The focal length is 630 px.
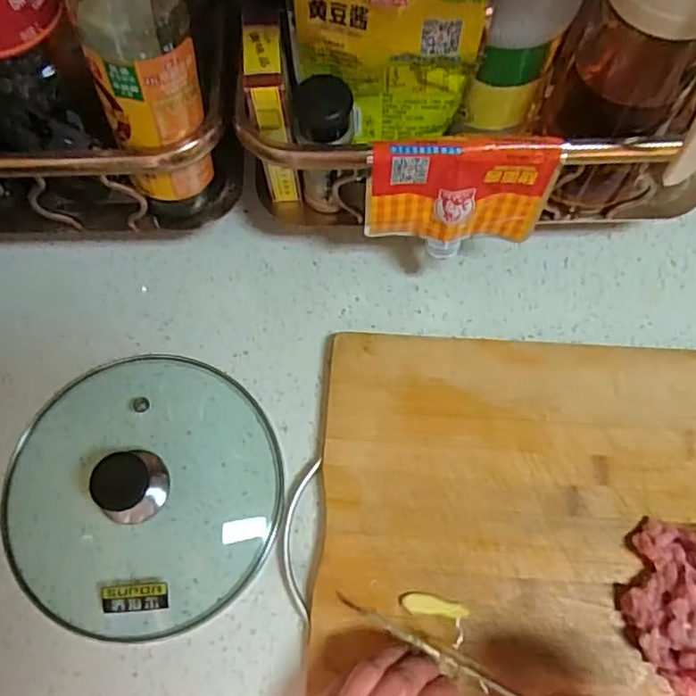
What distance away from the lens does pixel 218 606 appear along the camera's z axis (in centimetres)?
44.1

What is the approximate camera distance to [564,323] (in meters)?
0.50

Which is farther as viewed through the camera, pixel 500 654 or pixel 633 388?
pixel 633 388

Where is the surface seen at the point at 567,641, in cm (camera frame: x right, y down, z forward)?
(14.4, 19.3, 41.3)

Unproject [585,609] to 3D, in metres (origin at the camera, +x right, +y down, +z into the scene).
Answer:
(0.159, 0.174, 0.420)

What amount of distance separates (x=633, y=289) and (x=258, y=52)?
13.35 inches

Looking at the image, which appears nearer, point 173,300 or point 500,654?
point 500,654

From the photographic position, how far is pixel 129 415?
1.602 ft

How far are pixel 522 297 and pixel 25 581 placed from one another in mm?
429

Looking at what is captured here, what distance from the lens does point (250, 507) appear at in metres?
0.46

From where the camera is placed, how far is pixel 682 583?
0.40m

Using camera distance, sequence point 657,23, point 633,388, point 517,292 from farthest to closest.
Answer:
point 517,292 → point 633,388 → point 657,23

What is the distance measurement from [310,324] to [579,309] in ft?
0.71

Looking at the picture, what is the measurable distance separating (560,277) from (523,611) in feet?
0.85

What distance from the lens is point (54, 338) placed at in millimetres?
512

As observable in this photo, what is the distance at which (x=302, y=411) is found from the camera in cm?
48.5

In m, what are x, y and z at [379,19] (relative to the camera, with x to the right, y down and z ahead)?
(0.019, -0.196, 0.376)

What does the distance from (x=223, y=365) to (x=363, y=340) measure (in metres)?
0.11

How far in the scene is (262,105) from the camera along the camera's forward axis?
0.38m

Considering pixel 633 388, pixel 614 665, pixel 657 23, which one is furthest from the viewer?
pixel 633 388

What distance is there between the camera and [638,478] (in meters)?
0.45

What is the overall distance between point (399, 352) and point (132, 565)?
0.812 feet
